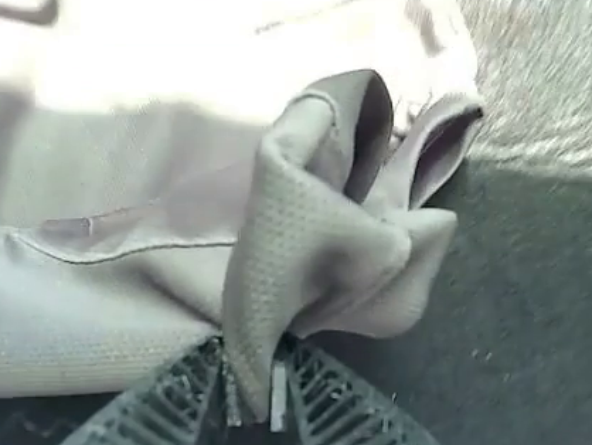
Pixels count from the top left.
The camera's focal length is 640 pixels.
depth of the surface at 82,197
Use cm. 20 centimetres.
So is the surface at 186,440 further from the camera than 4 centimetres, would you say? Yes.
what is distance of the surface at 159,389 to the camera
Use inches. 4 inches.
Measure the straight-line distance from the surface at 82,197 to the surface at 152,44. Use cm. 6 centimetres.
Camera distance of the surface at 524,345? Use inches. 11 inches.
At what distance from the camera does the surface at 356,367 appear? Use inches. 10 inches.
